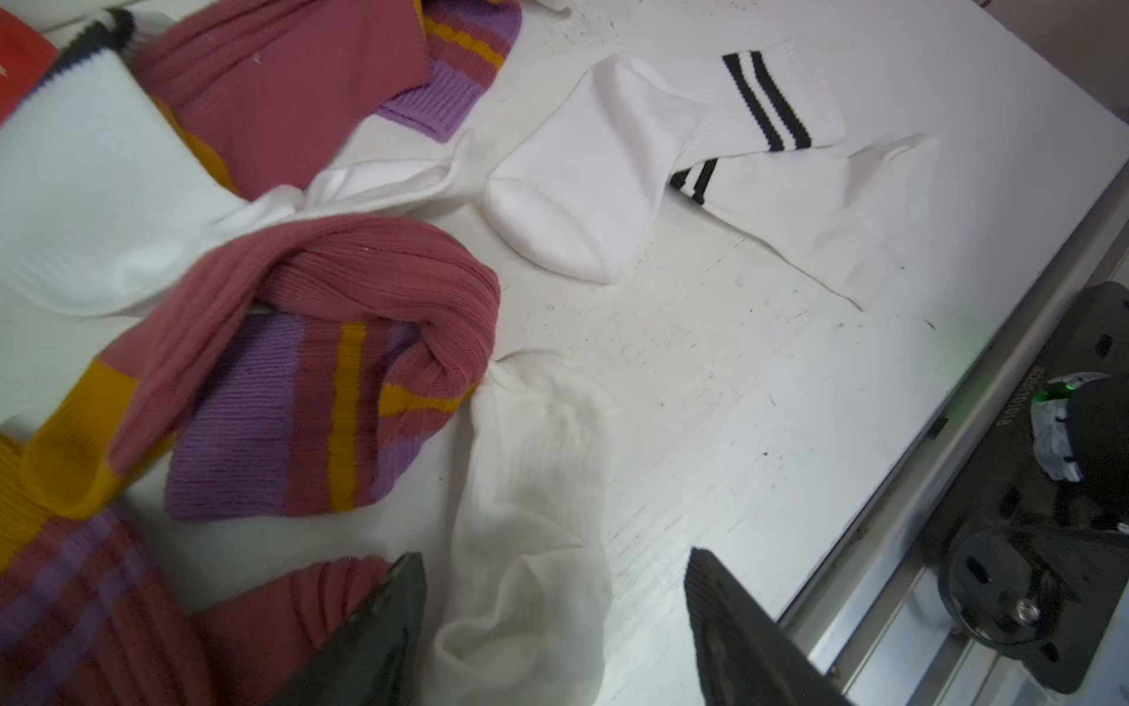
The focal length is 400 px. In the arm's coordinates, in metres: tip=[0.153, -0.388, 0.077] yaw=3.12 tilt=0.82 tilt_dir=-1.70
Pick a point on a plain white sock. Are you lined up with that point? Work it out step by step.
Plain white sock: at (537, 489)
Where the gripper would land, going straight down: (542, 548)
Error right in the image ≈ -0.001 m
Error up in the image ≈ 0.018 m
Image right, in the arm's axes = (cos(yaw), sin(yaw)) = (cos(3.12), sin(3.12)) = (-1.000, 0.022)
Image up, in the arm's axes = (-sin(yaw), cos(yaw)) = (-0.022, -1.000)
Move = error right * image right + error up * image up = -0.001 * (-1.000, 0.022) + 0.018 * (-0.022, -1.000) = (0.001, -0.018) m
Goal = tip + move = (0.153, -0.388) + (0.001, -0.018) = (0.154, -0.406) m
Length of the move = sqrt(0.001^2 + (-0.018)^2) = 0.018 m
Lined up (within 0.02 m)? 0.018 < 0.02, so yes
